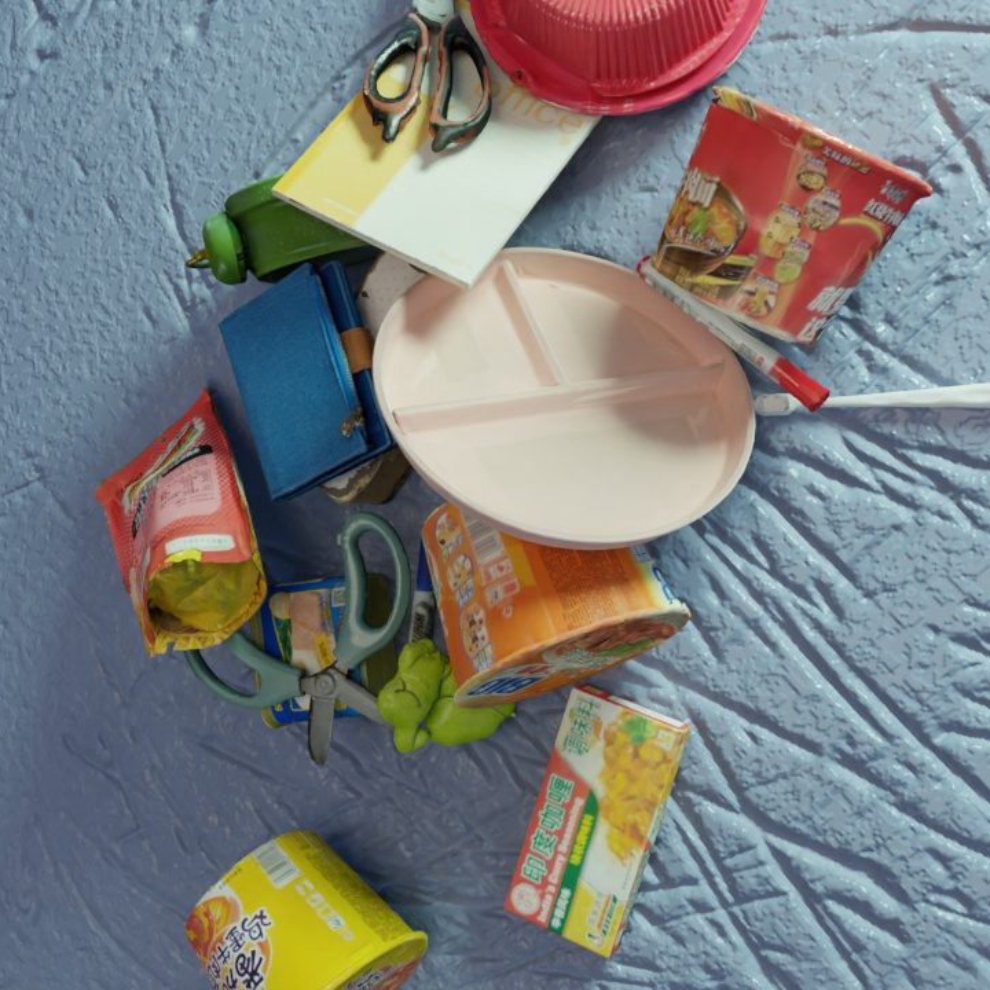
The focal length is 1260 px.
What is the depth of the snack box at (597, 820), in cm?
81.2
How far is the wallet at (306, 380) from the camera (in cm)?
82.3
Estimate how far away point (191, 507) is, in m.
0.838
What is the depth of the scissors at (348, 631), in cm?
84.0
